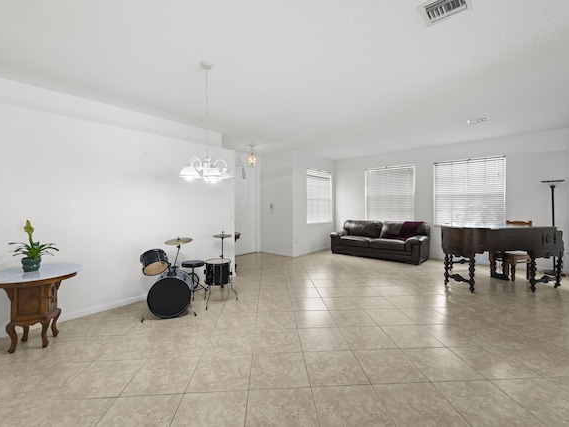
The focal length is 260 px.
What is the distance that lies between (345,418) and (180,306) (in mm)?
2195

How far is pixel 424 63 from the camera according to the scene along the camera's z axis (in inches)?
109

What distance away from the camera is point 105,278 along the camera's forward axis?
3360 millimetres

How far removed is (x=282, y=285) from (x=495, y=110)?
4312 millimetres

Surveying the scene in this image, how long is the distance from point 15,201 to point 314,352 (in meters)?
3.45

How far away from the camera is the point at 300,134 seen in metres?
5.35

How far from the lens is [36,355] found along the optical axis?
2.31 meters

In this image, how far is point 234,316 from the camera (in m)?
3.20

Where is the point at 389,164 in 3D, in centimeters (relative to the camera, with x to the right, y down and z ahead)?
(287, -135, 732)

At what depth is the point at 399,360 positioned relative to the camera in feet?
7.52

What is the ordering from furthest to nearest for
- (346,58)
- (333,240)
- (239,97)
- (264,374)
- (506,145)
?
(333,240) → (506,145) → (239,97) → (346,58) → (264,374)

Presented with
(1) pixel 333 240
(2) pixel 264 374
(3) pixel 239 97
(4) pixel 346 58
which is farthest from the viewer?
(1) pixel 333 240

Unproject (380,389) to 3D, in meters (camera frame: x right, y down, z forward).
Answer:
(0.69, 1.27, 1.93)

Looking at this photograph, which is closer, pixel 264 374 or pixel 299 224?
pixel 264 374

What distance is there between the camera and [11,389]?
187cm

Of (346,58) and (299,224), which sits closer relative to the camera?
(346,58)

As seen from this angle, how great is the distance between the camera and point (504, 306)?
354 cm

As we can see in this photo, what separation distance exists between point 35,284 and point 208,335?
5.40ft

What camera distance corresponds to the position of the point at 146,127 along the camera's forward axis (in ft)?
13.3

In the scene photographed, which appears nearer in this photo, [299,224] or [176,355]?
[176,355]

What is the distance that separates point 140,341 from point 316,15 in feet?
11.0

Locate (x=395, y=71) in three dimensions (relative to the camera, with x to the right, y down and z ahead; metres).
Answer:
(1.21, -1.55, 2.91)

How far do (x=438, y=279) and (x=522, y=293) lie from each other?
1.11 metres
